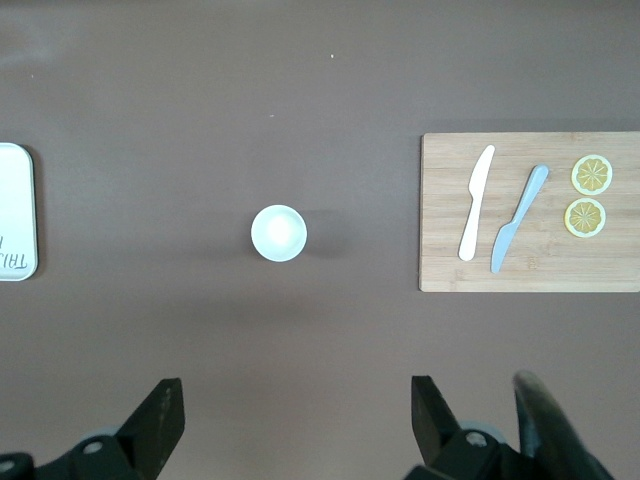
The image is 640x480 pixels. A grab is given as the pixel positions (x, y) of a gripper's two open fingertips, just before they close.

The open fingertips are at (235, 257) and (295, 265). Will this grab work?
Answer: No

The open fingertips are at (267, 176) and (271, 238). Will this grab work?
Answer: No

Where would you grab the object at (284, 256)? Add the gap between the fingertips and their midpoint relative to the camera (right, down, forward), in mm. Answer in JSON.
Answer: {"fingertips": [[270, 202], [294, 261]], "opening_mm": 90, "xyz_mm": [-56, -14, 547]}

